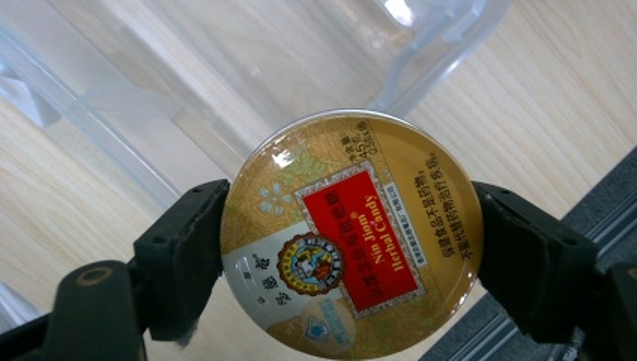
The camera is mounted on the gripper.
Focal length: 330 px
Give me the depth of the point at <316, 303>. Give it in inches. The depth is 3 in.
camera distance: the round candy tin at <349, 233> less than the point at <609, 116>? Yes
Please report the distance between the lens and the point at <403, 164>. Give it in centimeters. I'd estimate 7 cm.
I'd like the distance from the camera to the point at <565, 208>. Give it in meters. Depth: 0.26 m.
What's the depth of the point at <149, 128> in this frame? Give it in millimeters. Roughly 236 mm from the viewpoint.
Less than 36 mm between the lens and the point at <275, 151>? No
